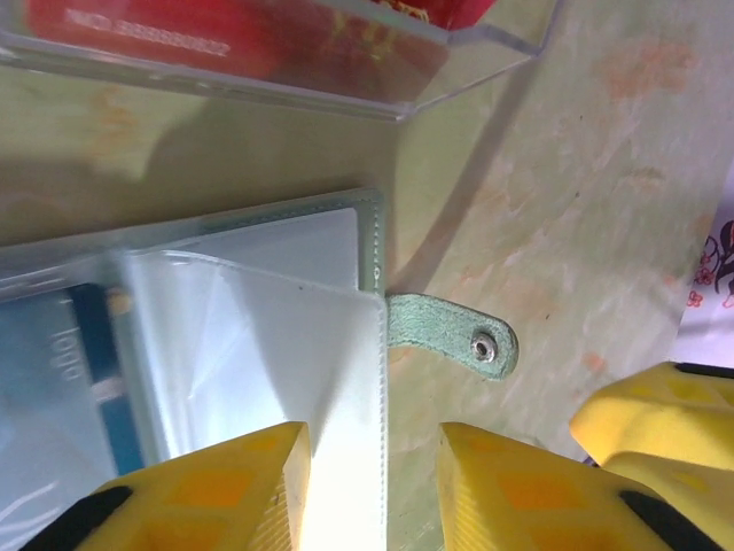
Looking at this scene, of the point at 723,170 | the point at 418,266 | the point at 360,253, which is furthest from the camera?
the point at 723,170

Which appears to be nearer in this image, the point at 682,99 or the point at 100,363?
the point at 100,363

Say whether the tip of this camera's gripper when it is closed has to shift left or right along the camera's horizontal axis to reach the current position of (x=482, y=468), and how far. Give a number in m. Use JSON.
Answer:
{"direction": "right", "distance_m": 0.017}

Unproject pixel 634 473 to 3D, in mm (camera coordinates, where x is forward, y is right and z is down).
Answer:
(95, 57, 42)

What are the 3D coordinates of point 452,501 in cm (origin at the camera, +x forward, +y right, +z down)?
(8.2, 1.6, 4.1)

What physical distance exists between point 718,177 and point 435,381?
41.6cm

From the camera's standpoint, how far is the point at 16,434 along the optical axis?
9.0 centimetres

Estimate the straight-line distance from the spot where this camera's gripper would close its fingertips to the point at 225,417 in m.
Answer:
0.045

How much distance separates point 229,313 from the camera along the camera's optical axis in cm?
11.0

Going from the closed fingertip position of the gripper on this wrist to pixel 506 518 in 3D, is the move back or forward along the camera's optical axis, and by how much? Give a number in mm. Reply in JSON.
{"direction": "back", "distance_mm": 37}

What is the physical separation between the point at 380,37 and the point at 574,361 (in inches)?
11.36

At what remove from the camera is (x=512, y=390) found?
0.870 feet

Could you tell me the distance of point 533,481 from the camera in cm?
7.0

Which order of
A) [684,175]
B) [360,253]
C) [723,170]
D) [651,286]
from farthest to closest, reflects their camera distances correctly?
[723,170] > [651,286] > [684,175] > [360,253]

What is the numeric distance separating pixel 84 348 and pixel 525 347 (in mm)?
225

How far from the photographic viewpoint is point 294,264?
0.123 meters

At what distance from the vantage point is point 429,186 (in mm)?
163

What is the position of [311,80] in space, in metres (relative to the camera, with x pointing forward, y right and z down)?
(0.110, -0.014, -0.047)

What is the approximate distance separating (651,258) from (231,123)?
14.90 inches

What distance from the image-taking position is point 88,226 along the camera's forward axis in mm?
95

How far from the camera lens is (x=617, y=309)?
351 millimetres

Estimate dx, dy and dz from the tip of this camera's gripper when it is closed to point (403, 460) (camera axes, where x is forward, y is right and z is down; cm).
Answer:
(11.2, 1.6, 5.6)

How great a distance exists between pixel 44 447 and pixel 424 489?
0.598 feet

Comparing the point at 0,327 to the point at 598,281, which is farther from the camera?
the point at 598,281

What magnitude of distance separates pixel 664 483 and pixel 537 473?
1.64 inches

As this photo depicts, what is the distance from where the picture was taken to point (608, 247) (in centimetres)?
29.8

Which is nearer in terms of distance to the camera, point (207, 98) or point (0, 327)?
point (0, 327)
